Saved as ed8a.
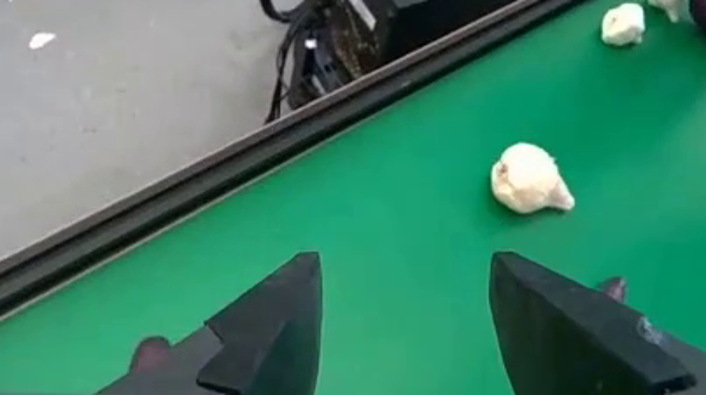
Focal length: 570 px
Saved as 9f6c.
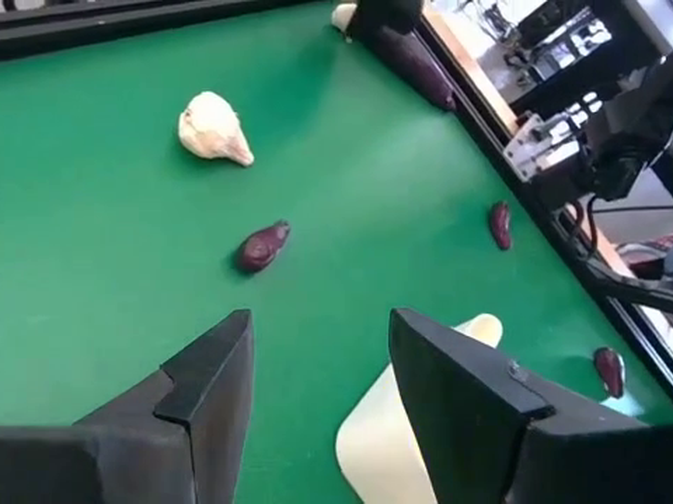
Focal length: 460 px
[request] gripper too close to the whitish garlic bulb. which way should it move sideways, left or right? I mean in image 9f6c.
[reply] Right.
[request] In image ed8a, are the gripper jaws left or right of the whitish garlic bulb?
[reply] Left.
